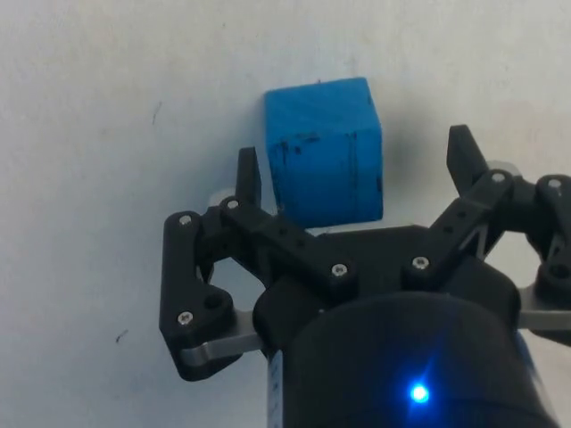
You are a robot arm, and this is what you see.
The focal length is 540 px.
Prompt: what length is the blue cube
Response: 0.068m

Prompt: The blue cube — how wide is it in reality?
Response: 0.048m

